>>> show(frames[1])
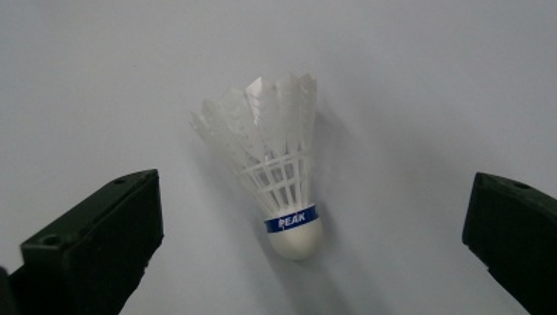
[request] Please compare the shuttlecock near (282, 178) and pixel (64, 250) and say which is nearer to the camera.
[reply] Pixel (64, 250) is closer.
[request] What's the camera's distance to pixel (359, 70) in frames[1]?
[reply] About 188 mm from the camera.
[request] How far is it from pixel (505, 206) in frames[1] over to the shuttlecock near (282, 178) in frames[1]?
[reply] Close to 80 mm.
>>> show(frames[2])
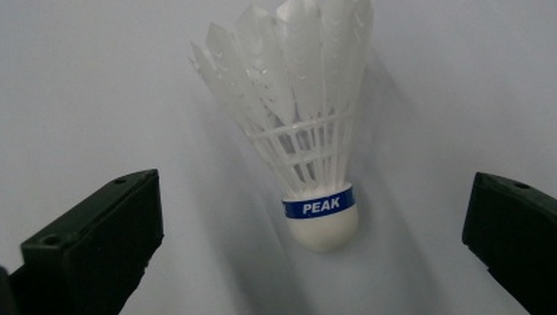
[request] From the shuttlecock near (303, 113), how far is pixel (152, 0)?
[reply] Somewhere around 110 mm.
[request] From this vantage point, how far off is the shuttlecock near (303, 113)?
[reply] I'd say 90 mm.
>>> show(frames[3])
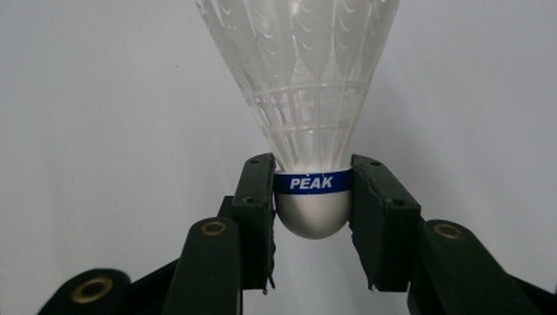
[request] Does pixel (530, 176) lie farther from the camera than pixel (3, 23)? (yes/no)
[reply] no
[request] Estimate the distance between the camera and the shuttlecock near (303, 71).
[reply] I'd estimate 67 mm.
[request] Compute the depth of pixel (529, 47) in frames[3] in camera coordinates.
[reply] Depth: 216 mm.
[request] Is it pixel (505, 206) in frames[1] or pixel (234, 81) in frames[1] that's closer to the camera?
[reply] Pixel (505, 206) in frames[1], by the look of it.
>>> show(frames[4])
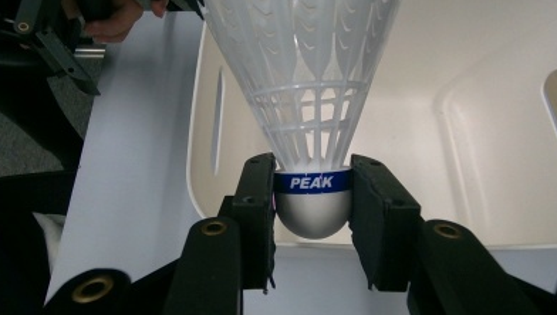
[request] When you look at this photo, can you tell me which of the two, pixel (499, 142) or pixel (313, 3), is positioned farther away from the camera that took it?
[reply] It's pixel (499, 142).
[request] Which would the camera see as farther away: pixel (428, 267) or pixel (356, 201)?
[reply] Pixel (356, 201) is more distant.
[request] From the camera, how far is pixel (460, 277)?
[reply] It's roughly 54 mm from the lens.
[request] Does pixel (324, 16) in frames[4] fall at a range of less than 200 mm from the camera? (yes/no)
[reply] yes
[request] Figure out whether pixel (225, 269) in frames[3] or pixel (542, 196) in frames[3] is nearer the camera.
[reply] Closer: pixel (225, 269) in frames[3]
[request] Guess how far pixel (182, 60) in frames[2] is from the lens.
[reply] Close to 141 mm.
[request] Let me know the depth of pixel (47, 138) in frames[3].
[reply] 202 mm.
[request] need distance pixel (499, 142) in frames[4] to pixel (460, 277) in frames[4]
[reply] Estimated: 285 mm.
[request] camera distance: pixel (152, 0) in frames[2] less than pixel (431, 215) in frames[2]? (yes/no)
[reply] no
